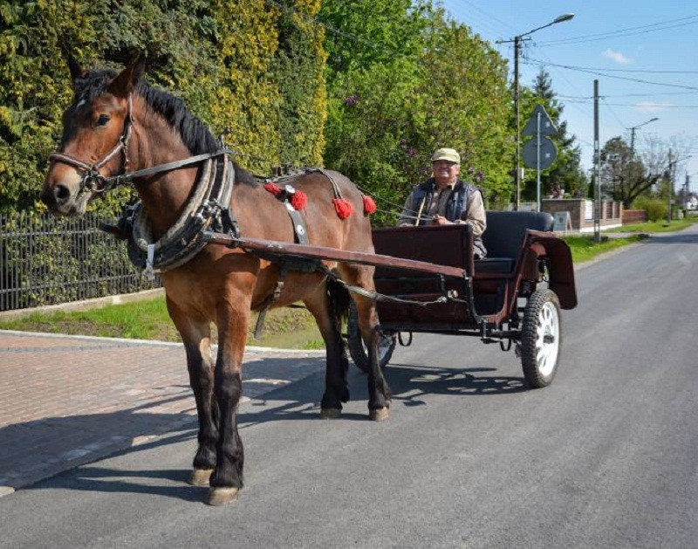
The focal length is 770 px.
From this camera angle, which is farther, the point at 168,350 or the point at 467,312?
the point at 168,350

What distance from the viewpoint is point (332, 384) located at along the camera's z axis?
241 inches

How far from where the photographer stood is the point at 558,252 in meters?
7.60

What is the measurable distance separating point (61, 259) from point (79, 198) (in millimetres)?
7952

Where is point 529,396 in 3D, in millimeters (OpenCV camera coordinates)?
(1564, 1061, 6664)

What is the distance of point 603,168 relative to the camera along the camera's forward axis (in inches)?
3049

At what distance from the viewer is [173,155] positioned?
4402mm

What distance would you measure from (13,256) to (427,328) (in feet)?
21.8

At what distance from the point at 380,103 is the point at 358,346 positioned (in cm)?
1366

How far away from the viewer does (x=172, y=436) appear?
566cm

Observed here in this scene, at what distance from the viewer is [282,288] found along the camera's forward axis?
5.13m

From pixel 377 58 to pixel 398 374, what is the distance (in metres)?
25.5

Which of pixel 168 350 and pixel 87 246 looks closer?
pixel 168 350

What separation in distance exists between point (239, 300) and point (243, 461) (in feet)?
3.35

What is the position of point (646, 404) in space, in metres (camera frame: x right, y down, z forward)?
(2.45, 1.07, 6.32)

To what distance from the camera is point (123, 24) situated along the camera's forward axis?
11875 millimetres

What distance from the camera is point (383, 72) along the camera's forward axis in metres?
21.1

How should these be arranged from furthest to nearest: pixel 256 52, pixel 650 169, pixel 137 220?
pixel 650 169, pixel 256 52, pixel 137 220

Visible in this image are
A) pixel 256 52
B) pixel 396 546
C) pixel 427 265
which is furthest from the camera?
pixel 256 52

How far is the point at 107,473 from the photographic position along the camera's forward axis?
4848mm

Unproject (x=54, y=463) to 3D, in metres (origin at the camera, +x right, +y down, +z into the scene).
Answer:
(-1.93, 1.23, 5.03)

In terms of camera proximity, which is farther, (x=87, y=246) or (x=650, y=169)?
(x=650, y=169)

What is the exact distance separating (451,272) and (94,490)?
3215mm
